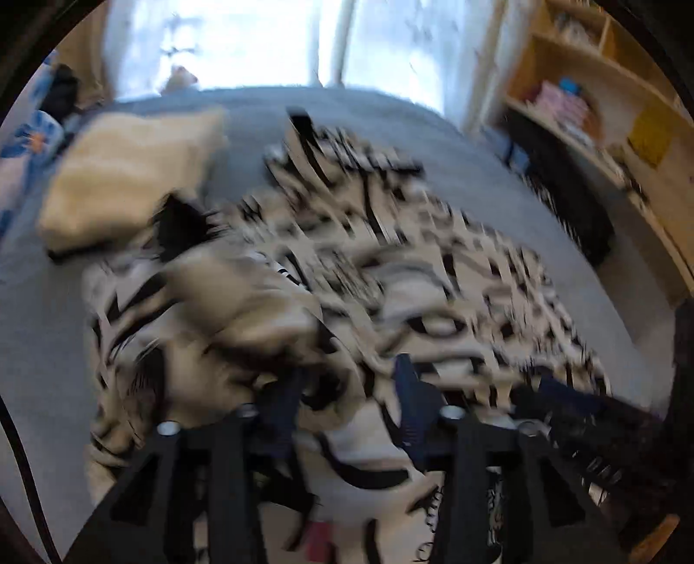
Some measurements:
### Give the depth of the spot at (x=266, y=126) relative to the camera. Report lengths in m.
0.506 m

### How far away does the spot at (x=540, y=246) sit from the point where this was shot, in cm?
45.5 cm

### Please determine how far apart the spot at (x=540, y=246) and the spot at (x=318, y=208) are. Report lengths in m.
0.470 m

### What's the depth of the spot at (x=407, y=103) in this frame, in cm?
87.4 cm

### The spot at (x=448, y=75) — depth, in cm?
89.8 cm

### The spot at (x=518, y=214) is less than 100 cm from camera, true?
yes

